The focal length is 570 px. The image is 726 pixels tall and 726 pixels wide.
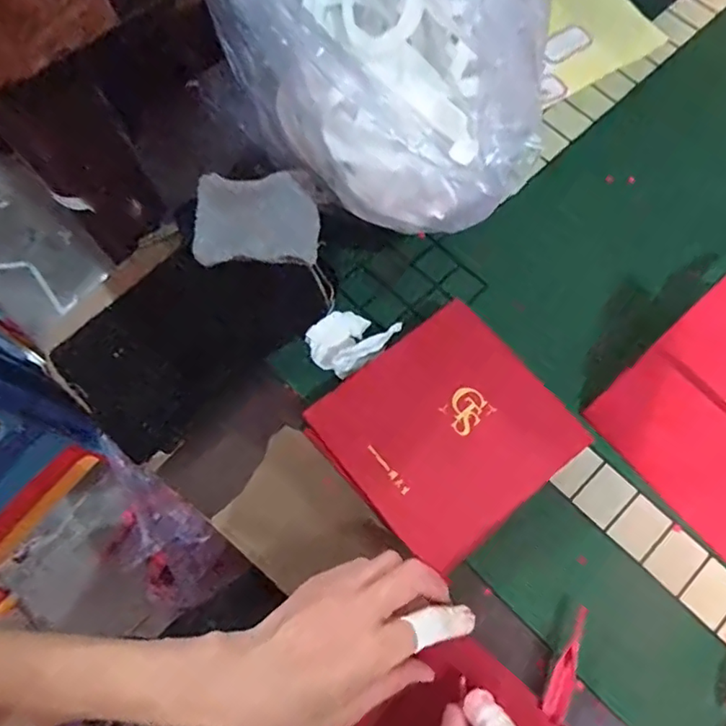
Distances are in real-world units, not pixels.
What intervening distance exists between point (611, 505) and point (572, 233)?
0.216m

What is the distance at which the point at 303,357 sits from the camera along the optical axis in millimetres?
432

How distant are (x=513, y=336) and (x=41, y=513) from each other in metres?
0.700

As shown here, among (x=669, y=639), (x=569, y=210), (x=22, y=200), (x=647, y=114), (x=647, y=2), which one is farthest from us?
(x=22, y=200)

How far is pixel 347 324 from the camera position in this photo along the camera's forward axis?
1.427 feet

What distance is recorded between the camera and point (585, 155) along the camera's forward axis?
1.576 feet

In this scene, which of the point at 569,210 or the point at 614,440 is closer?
the point at 614,440

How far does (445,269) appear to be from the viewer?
45.3 centimetres

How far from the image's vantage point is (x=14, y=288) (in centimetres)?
109.4

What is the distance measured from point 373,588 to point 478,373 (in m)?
0.161

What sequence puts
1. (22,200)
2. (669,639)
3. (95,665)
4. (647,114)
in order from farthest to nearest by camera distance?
(22,200) → (647,114) → (669,639) → (95,665)

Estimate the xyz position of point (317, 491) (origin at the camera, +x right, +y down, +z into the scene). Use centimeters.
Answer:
(-3.1, 9.3, 40.1)

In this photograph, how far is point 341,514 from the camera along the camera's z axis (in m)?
0.396

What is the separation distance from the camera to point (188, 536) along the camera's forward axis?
0.769 metres

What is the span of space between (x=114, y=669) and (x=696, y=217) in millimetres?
521

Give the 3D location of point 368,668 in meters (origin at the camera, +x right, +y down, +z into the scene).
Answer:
(0.003, 0.161, 0.284)

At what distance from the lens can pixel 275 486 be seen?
0.404m

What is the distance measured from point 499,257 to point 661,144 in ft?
0.620

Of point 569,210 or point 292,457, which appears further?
point 569,210

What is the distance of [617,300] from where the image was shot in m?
0.437

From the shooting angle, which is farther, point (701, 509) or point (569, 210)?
point (569, 210)

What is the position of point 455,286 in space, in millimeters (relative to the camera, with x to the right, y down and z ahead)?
(74, -58, 448)

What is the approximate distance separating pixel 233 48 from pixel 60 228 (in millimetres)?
1027
